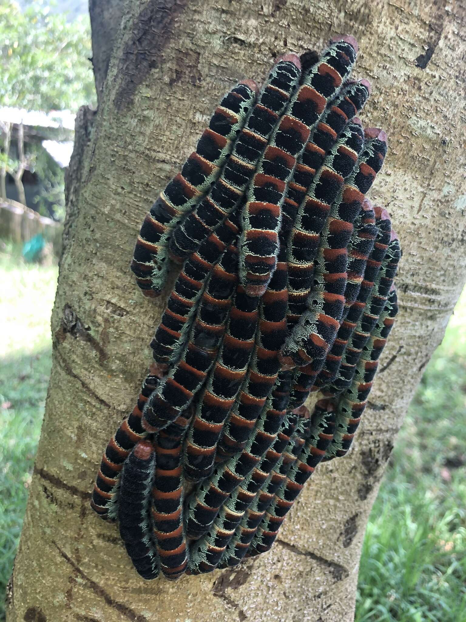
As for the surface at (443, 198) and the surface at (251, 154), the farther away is the surface at (443, 198).
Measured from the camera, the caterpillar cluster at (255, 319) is 21.2 centimeters away.
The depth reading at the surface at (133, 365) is 23.8 centimeters.
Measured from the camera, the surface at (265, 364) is 21.7 centimeters away.
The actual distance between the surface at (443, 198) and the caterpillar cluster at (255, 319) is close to 11.0 centimeters.
